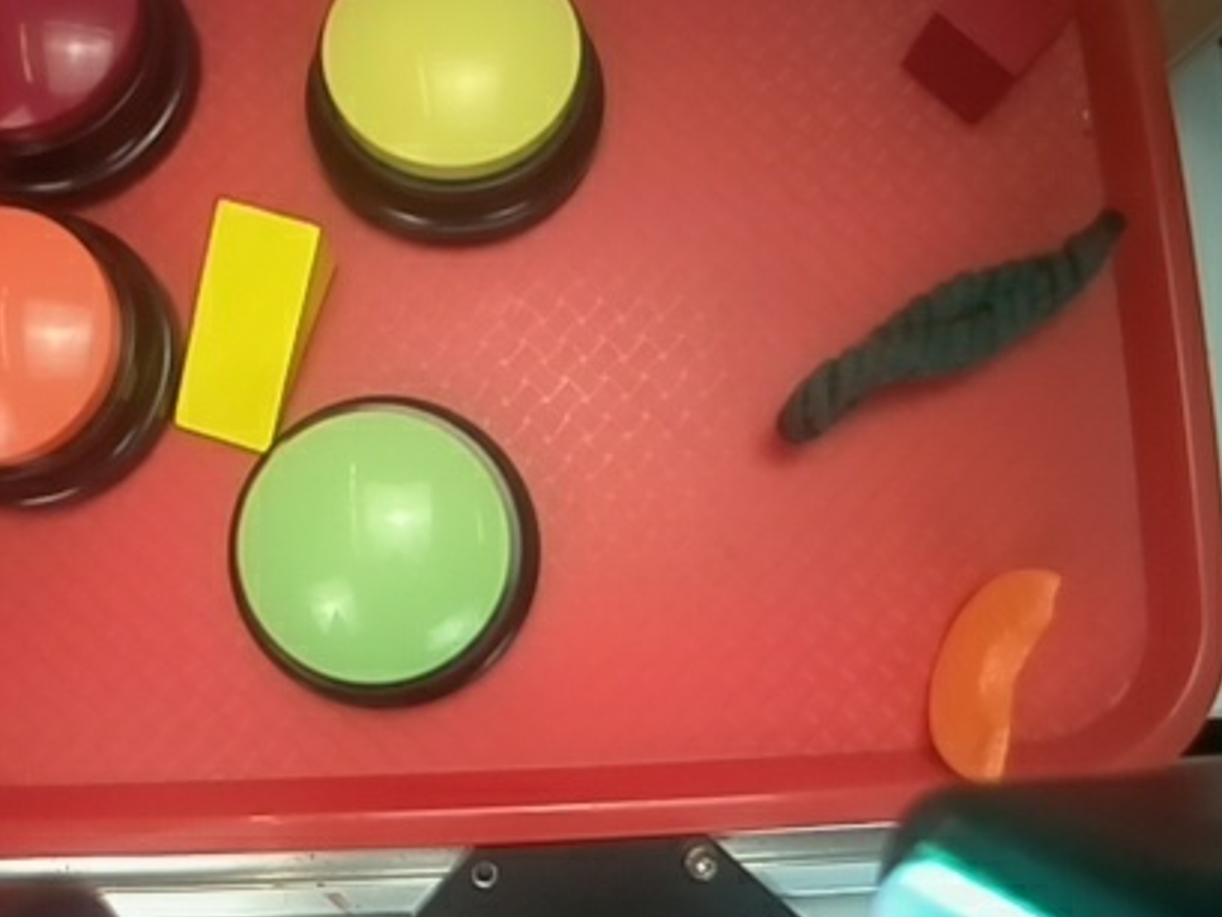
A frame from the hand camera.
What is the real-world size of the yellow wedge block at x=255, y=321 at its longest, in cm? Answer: 6.8 centimeters
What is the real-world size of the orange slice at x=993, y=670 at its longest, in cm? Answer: 6.1 centimeters
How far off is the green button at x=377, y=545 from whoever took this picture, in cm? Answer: 25.8 centimeters
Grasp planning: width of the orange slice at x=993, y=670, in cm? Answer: 2.4 centimeters
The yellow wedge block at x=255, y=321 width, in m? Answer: 0.035 meters
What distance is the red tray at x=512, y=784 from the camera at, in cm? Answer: 28.7 centimeters
